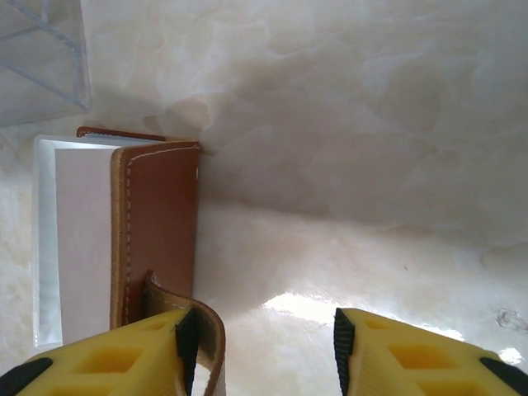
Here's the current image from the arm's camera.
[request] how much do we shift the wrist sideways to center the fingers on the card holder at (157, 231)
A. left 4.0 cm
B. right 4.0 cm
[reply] A
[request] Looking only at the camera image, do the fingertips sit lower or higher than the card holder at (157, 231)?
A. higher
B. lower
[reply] B
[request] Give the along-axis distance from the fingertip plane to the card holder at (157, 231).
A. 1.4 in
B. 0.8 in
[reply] A
